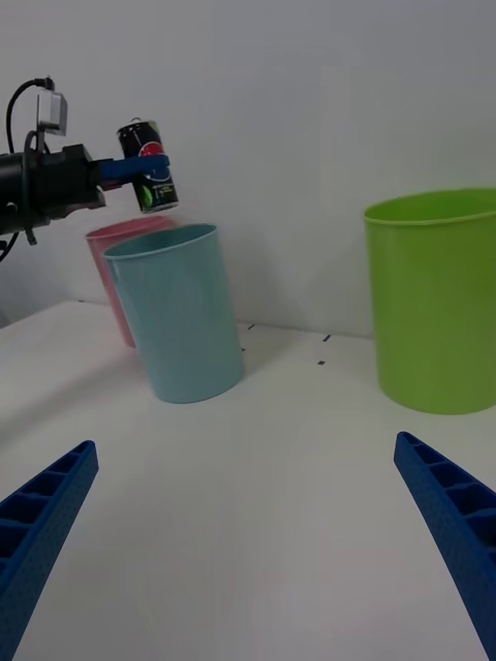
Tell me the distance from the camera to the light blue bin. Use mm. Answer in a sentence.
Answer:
That's 515 millimetres.
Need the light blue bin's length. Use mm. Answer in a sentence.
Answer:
It comes to about 260 millimetres.
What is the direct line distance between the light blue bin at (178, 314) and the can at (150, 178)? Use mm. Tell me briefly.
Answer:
Roughly 164 millimetres.
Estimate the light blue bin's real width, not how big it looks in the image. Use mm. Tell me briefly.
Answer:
About 139 millimetres across.
